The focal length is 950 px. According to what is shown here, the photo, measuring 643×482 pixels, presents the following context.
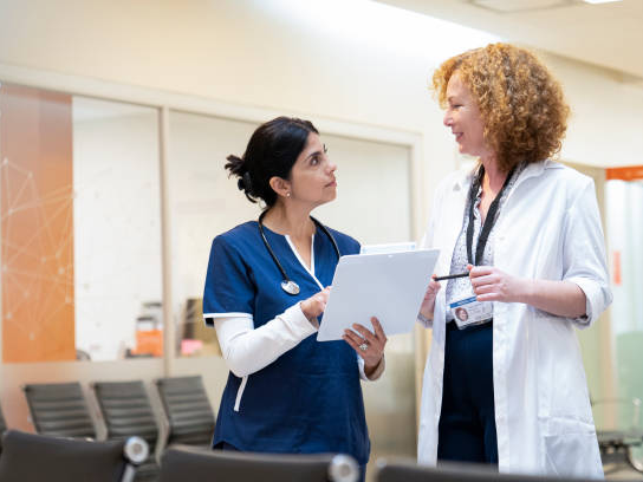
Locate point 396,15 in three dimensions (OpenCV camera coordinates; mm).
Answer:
(653, -1960, 8296)

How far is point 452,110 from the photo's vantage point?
270 cm

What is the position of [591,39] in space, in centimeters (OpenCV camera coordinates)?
(254, -189, 895)

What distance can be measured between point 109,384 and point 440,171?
4045 mm

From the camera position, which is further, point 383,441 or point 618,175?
point 618,175

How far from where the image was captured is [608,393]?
34.8ft

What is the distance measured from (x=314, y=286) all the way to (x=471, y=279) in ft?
1.87

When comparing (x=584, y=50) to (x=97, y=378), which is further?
(x=584, y=50)

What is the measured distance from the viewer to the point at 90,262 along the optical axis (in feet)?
20.0

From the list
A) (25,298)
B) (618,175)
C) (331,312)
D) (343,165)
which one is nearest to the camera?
(331,312)

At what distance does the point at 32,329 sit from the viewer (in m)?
5.78

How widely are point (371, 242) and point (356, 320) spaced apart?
5574 millimetres

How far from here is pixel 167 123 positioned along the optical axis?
6.55 meters

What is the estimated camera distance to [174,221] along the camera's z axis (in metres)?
6.62

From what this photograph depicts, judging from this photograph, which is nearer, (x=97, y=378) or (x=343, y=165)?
(x=97, y=378)

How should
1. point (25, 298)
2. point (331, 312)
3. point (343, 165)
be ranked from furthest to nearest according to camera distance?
point (343, 165), point (25, 298), point (331, 312)

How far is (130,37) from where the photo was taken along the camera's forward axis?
6.33 metres

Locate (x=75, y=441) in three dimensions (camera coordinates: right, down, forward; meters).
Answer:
(-0.52, 0.42, 2.00)

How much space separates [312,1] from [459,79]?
510 centimetres

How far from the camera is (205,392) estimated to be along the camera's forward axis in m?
6.45

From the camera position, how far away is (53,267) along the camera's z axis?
5.90 metres

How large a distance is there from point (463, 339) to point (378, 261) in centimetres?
34

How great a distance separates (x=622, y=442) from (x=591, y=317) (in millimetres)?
6495
